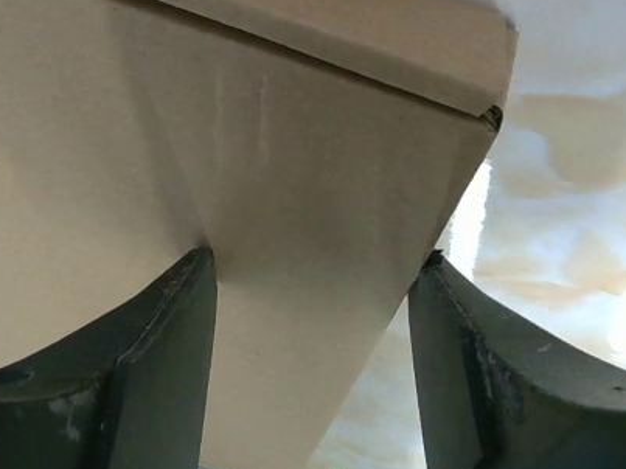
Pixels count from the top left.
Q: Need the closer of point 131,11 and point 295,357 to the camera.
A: point 131,11
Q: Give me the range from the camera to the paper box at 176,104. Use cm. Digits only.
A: 11
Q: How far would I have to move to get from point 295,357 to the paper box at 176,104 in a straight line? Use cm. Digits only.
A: 8
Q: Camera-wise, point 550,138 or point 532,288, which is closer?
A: point 550,138
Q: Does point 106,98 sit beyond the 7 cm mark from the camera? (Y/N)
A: Y
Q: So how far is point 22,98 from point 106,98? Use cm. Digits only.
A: 2
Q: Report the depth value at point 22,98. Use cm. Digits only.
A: 12
